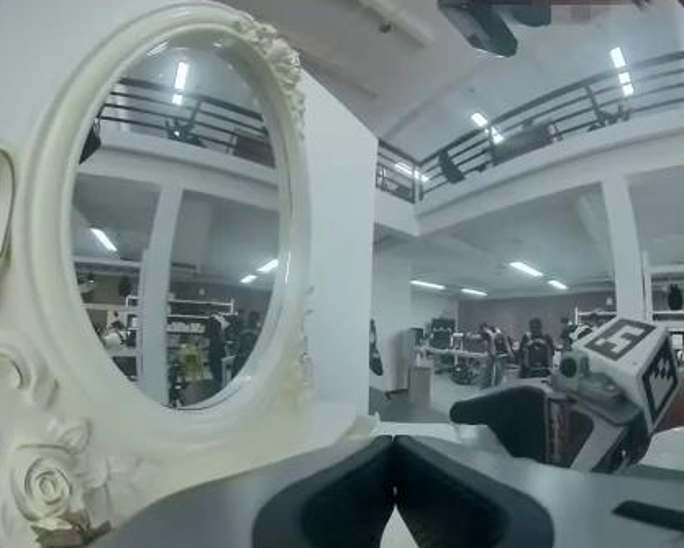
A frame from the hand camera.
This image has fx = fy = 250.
What is the direct line distance between the spot at [307, 178] and the spot at [320, 258] (cm)? No need to be exact. Leave out the unit.
31

How far is the spot at [353, 220] from me, looking through this camera (cm)? No need to be exact. Leave out the unit.
104

From where this photo was taken, how far away is the spot at [601, 330] (cm)? No need to be exact. Leave out the unit.
15

Give me the range from the camera to the spot at [258, 435]. I need it in cm. No need to be exact. Leave out the unit.
37

